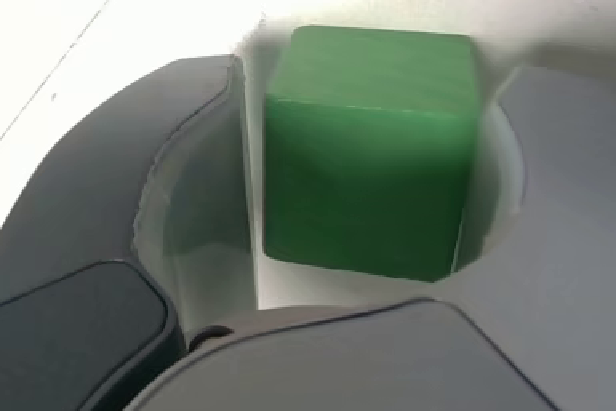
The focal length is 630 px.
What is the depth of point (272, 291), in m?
0.192
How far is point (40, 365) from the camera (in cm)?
6.5
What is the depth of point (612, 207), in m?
0.072
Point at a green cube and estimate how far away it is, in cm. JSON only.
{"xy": [373, 152], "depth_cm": 11.2}
